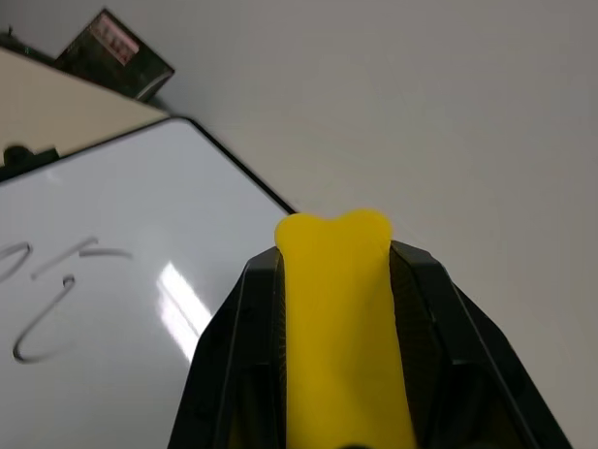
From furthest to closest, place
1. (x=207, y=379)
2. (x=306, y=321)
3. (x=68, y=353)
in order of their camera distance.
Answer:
1. (x=68, y=353)
2. (x=306, y=321)
3. (x=207, y=379)

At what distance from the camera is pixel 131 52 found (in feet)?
2.501

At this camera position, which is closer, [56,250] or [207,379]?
[207,379]

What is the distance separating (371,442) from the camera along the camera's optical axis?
0.076 metres

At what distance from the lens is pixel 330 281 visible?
94 millimetres

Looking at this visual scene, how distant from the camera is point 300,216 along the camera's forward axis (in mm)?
103

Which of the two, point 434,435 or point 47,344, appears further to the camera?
point 47,344

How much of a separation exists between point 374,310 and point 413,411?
0.023 m

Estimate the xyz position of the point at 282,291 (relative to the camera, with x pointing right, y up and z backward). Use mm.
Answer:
(-3, -14, -81)

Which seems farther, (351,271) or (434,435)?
(351,271)

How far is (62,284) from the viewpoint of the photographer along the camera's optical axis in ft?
0.482

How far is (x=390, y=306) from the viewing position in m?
0.090

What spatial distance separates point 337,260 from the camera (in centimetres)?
9.7

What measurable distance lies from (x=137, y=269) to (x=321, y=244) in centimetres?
9.1

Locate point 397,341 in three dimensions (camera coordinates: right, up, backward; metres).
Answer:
(0.022, -0.026, -0.085)

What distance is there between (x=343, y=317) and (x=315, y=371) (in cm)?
1.4

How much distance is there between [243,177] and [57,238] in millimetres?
88

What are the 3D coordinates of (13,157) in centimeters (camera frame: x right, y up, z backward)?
(-13.8, 3.2, -18.2)

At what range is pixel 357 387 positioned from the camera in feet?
0.266

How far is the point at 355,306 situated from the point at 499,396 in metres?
0.037

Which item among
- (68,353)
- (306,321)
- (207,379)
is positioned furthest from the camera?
(68,353)

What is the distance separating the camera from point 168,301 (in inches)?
5.78

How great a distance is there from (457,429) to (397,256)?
3.7 cm
